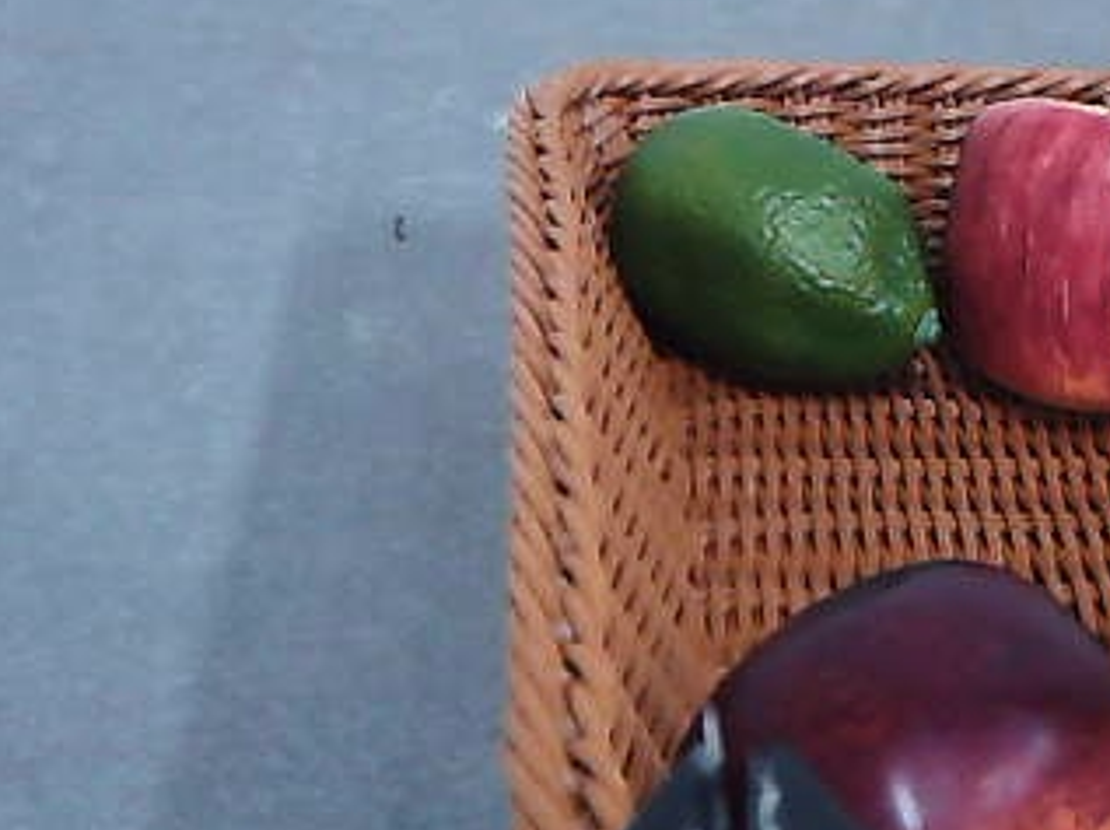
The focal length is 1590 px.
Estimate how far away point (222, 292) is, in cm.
42.3
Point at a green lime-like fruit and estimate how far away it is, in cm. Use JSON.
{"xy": [765, 246], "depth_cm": 34.8}
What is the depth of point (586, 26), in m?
0.616
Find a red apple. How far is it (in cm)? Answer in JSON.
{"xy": [1108, 229], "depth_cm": 33.4}
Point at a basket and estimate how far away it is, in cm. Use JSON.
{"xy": [688, 506], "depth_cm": 33.3}
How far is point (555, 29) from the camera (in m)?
0.609
